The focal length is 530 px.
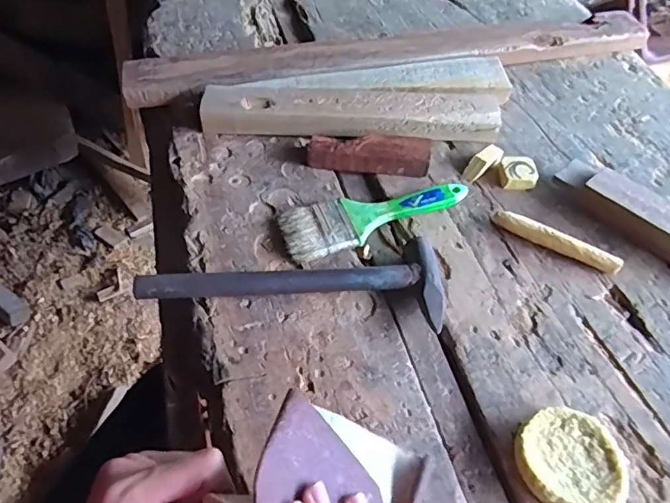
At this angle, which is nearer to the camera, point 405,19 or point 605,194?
point 605,194

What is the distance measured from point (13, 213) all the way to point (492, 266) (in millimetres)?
1369

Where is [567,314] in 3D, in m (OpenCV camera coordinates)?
(0.210, 0.057, 0.484)

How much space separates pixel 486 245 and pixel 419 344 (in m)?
0.132

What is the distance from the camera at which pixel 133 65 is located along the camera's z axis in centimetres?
65.0

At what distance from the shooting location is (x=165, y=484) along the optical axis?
0.254m

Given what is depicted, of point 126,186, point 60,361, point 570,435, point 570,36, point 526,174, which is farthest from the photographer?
point 126,186

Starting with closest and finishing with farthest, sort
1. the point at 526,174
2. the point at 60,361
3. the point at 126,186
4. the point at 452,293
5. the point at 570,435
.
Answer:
the point at 570,435 < the point at 452,293 < the point at 526,174 < the point at 60,361 < the point at 126,186

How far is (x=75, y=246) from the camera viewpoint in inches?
53.61

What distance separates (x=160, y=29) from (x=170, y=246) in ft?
1.294

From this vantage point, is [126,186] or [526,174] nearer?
[526,174]

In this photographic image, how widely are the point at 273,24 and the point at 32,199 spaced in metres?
0.992

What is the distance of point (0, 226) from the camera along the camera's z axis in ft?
4.623

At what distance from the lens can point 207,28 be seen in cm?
76.2

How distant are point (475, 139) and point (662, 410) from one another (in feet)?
1.091

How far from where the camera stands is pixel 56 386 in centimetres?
116.5

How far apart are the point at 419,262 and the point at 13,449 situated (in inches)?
40.19

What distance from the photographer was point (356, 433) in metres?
0.316

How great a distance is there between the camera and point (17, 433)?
43.43 inches

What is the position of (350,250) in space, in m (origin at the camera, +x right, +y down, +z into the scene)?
(0.016, -0.001, 0.519)

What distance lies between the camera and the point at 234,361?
0.436m

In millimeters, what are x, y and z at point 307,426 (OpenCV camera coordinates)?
(-15, 94, 289)

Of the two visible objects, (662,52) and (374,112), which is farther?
(662,52)
